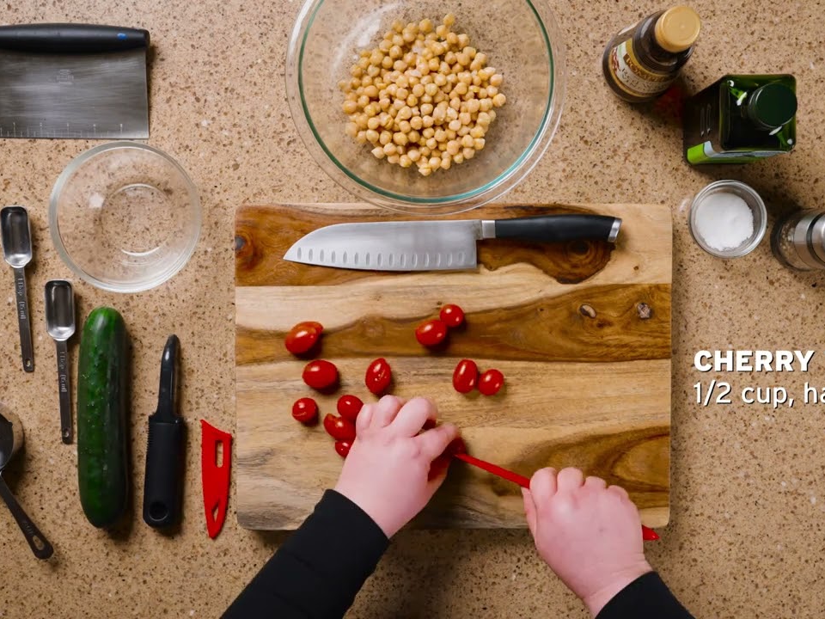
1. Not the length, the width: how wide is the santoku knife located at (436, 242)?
~41 mm.
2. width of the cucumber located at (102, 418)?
~43 mm.
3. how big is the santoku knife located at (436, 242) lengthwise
~297 mm.
